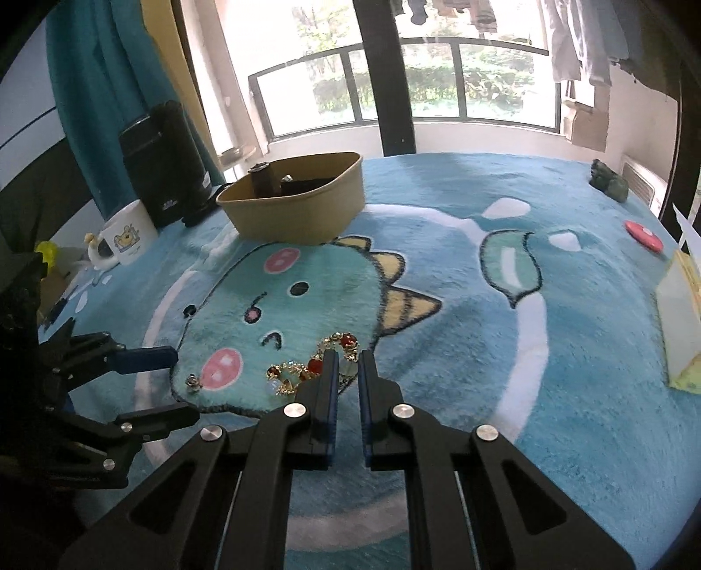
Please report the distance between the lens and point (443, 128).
About 1467 mm.
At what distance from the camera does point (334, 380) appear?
About 98 mm.
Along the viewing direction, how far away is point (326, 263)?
About 223 mm.
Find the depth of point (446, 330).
About 150 mm.
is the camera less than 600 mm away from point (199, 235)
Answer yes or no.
Yes.
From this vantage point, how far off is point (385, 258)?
About 210 mm.
